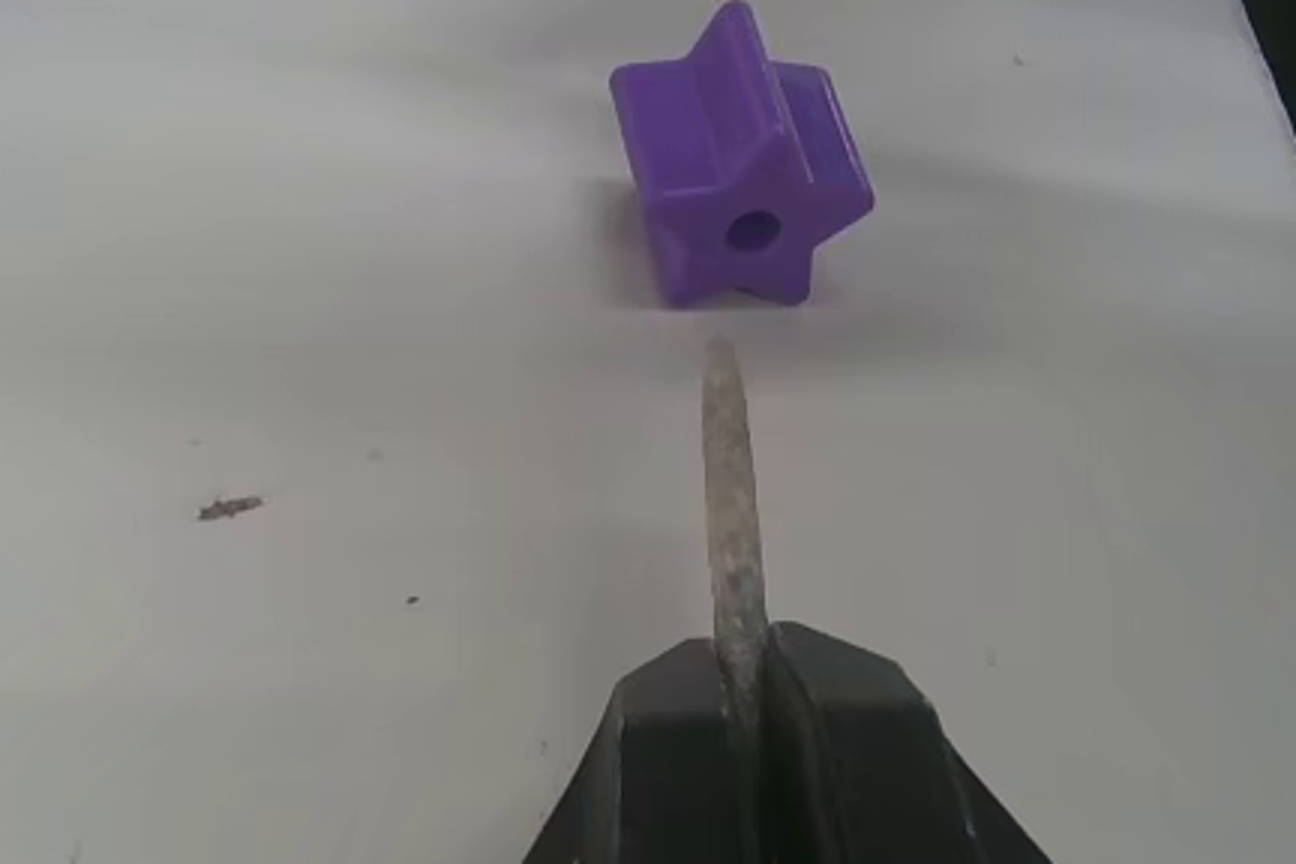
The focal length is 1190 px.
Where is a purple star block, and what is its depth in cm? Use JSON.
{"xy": [736, 157], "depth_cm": 15.3}
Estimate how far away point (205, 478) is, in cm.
14.1
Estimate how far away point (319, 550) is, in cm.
13.7
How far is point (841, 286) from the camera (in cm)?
17.5
